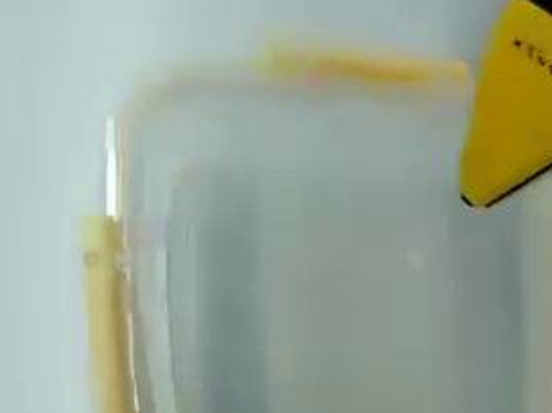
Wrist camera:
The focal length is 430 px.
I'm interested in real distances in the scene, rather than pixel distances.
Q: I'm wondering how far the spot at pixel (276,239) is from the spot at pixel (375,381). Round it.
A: 3 inches
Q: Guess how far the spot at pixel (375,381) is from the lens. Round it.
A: 7 inches
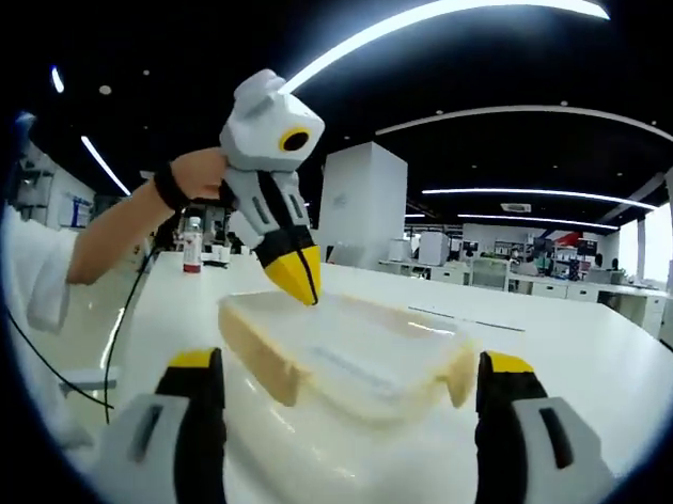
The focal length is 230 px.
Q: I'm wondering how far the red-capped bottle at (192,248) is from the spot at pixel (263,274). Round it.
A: 12 inches
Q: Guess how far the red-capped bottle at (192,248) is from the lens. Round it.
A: 27 inches
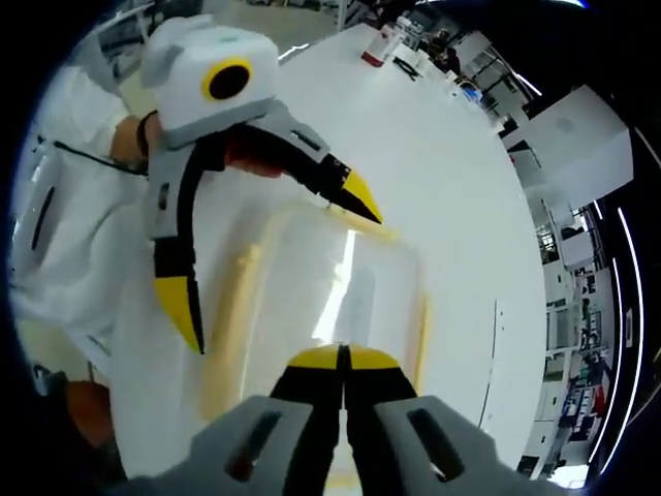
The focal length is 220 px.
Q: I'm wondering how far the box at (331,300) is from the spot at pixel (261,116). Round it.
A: 7 inches
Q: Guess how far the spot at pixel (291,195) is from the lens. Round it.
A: 9 inches
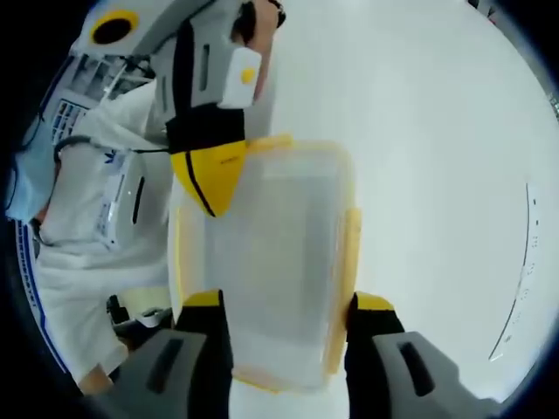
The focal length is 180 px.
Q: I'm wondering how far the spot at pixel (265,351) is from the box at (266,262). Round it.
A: 5 inches
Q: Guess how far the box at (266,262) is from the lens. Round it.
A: 8 inches
